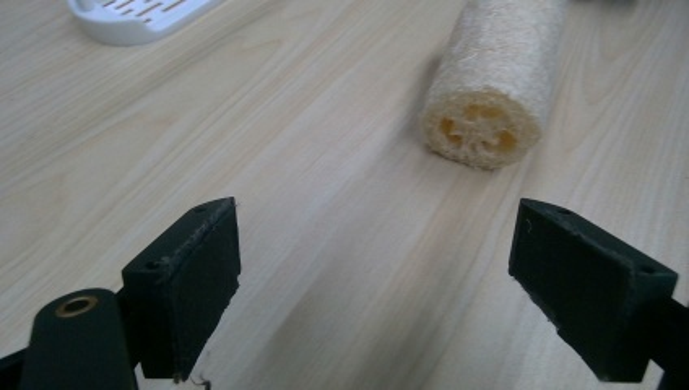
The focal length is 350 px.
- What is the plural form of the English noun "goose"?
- The plural form of "goose" is "geese".
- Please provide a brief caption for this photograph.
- Loofah on a wood-grain surface
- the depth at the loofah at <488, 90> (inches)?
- 4.9 inches
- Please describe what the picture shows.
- The picture shows a cylindrical loofah lying on a pale wood-grain surface, with part of a white slotted object at the upper left and two gripper jaws in the foreground.
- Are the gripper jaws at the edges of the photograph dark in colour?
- Yes, the gripper jaws are dark in colour.
